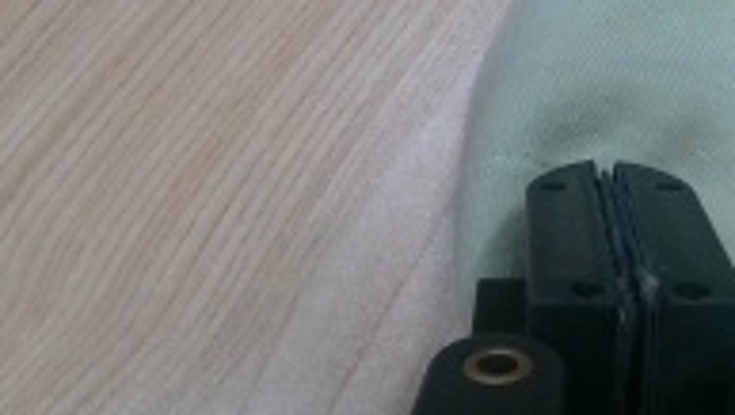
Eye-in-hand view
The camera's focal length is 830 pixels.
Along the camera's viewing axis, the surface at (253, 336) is twelve centimetres out.
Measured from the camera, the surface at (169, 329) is twelve centimetres away.
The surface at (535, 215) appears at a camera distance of nine centimetres.
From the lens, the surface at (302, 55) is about fourteen centimetres away.
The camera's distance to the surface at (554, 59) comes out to eleven centimetres.
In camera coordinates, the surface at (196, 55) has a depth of fifteen centimetres.
